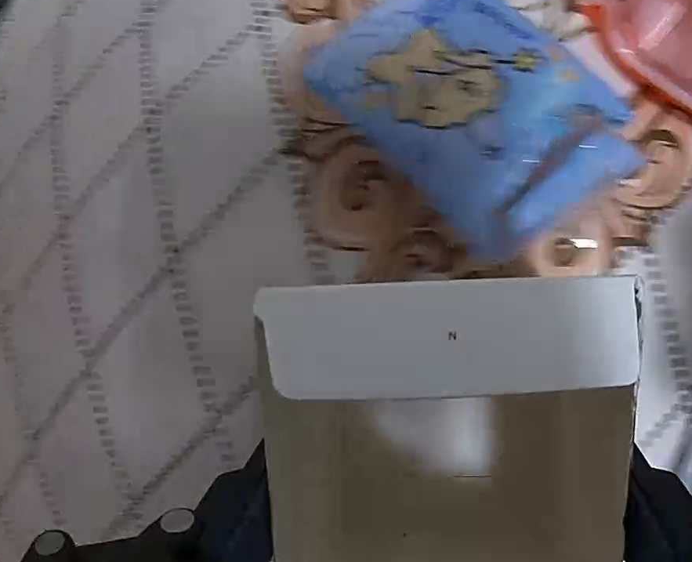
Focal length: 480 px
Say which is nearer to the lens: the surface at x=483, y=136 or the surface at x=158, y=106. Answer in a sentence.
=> The surface at x=483, y=136 is nearer.
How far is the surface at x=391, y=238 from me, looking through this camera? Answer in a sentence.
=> The surface at x=391, y=238 sits about 6.3 in away.
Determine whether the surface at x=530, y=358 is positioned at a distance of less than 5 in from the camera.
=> yes
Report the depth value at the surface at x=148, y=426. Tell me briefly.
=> 6.8 in, roughly.
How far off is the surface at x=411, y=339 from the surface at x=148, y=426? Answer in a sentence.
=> The distance is about 5.3 in.
